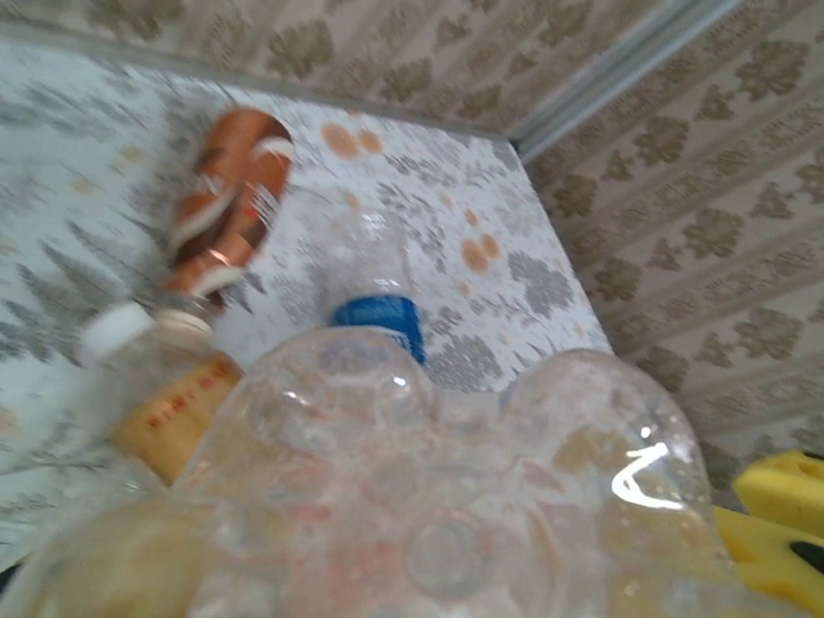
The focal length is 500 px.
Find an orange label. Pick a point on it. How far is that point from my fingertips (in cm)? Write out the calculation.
Where the fingertips would meet: pixel (426, 493), depth: about 9.4 cm
Orange label: pixel (164, 430), depth: about 21.8 cm
Ahead = object depth - fingertip depth = 21.8 - 9.4 = 12.4 cm
Right of the fingertips: about -11.2 cm
Down from the fingertips: about 1.9 cm
Straight-line distance = sqrt(ahead^2 + right^2 + down^2) = sqrt(12.4^2 + (-11.2)^2 + 1.9^2) = 16.8 cm
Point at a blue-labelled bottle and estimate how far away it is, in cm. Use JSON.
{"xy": [370, 280], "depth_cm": 41.1}
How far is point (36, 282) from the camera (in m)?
0.26
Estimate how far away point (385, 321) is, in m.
0.33
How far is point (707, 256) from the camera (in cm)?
64.1
